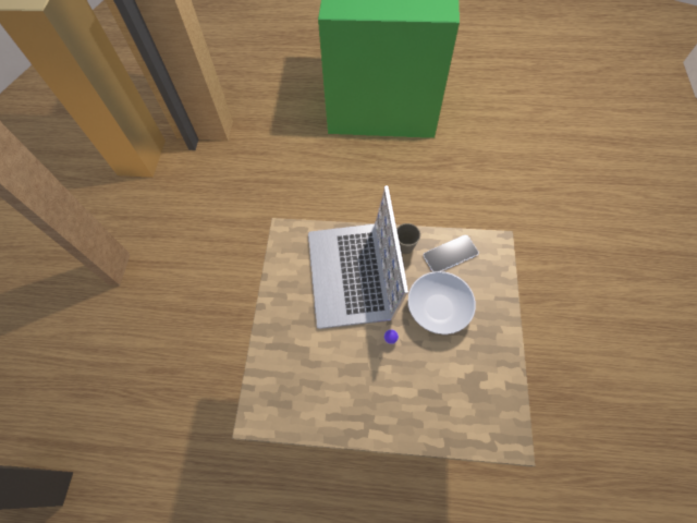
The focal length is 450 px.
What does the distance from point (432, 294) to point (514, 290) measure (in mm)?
241

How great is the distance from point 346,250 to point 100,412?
142.4cm

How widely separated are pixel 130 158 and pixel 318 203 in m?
1.039

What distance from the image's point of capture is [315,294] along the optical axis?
4.384 feet

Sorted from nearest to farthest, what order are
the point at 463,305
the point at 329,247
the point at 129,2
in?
the point at 463,305 → the point at 329,247 → the point at 129,2

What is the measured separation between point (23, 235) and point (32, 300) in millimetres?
407

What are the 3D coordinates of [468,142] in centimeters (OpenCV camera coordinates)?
(69.2, -68.6, 261.7)

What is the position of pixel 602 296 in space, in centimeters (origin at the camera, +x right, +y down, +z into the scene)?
(121.0, 16.8, 217.8)

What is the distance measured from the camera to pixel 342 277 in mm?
1358

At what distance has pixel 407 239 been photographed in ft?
4.658

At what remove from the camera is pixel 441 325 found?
4.232ft

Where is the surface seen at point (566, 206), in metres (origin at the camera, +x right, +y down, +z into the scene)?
(1.151, -0.290, 2.408)

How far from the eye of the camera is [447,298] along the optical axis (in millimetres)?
1331

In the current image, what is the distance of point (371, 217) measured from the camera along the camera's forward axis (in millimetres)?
2405

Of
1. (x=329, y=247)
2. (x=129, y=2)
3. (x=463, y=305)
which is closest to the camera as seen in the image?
(x=463, y=305)

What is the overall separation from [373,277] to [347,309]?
0.128 meters

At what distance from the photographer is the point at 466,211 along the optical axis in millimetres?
2407

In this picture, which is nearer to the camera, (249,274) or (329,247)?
(329,247)

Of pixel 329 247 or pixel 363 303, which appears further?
pixel 329 247

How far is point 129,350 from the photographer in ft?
6.916

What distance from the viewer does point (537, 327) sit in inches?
83.37

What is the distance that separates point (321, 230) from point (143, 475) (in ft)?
4.346
